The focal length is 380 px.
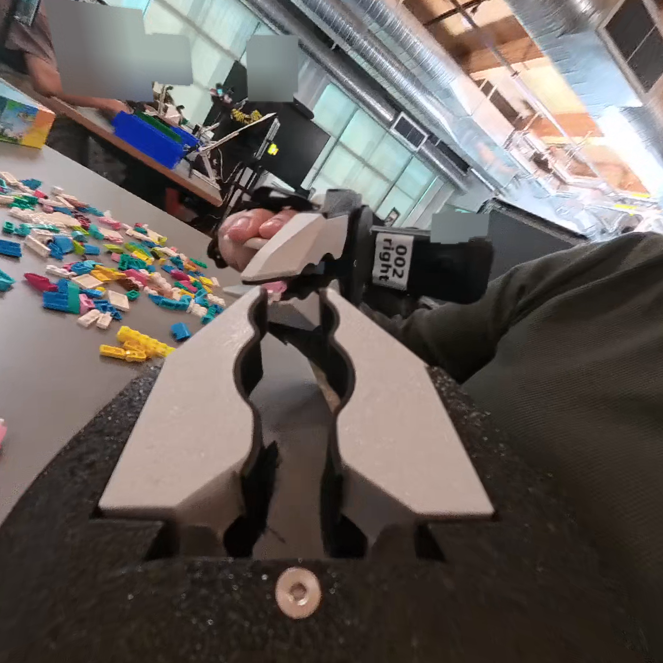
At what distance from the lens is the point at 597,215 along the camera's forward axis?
196.83 inches

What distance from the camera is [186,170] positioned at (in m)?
1.947

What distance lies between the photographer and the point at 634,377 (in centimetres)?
24.8

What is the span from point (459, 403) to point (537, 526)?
2.8 centimetres

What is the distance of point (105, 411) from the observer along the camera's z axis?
7.7cm

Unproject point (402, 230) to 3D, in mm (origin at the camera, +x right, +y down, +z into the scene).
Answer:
(50, -74, 284)

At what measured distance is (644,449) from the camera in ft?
0.723

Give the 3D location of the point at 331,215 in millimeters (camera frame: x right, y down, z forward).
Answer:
(-1, -62, 204)

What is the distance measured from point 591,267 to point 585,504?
0.644 feet

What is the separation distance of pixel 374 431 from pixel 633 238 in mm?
348

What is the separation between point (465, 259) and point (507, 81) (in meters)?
5.730

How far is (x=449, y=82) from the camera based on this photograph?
4717 mm

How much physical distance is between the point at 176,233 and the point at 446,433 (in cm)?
65.1

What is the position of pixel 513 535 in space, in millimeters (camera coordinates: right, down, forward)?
(28, 32, 64)

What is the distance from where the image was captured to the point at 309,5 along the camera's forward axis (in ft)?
14.989

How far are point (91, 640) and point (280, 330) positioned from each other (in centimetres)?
23.8

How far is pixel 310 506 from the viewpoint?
261 mm

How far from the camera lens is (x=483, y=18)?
430.0 cm
